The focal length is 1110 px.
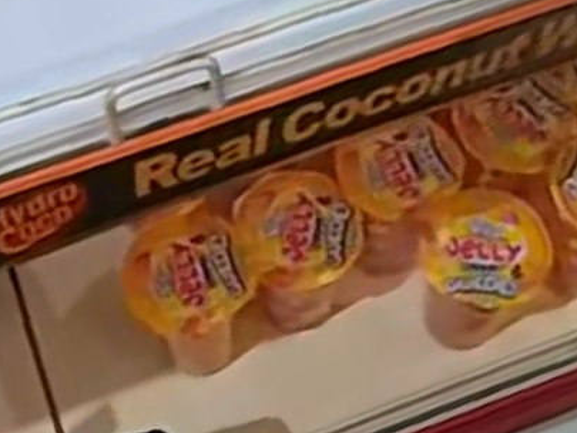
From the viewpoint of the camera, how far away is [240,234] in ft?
2.03

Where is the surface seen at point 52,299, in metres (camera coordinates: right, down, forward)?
(-0.152, 0.054, 0.714)

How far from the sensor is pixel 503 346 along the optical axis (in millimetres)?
698

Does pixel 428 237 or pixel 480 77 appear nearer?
pixel 480 77

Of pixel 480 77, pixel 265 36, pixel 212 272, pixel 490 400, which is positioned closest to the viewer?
pixel 265 36

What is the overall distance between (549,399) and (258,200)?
226 millimetres

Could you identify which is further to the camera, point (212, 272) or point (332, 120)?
point (212, 272)

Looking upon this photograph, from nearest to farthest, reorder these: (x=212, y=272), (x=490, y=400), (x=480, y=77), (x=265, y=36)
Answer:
(x=265, y=36), (x=480, y=77), (x=212, y=272), (x=490, y=400)

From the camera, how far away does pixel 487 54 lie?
0.40 meters

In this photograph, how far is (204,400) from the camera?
697 mm

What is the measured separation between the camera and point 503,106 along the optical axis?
658 millimetres

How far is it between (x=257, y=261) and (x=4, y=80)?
0.819 ft

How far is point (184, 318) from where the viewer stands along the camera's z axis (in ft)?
1.95

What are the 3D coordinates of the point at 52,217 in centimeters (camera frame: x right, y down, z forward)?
(-7.9, 0.0, 36.9)

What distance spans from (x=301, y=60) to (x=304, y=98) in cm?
1.5

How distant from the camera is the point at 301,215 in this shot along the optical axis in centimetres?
62.5

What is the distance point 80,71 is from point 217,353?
1.058 feet

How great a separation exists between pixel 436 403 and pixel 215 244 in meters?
0.18

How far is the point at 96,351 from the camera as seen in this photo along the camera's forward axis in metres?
0.70

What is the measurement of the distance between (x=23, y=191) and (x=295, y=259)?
0.896ft

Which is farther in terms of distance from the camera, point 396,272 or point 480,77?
point 396,272

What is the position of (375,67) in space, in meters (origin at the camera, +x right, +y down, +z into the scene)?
(0.030, -0.051, 0.379)

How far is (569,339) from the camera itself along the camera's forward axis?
0.69m
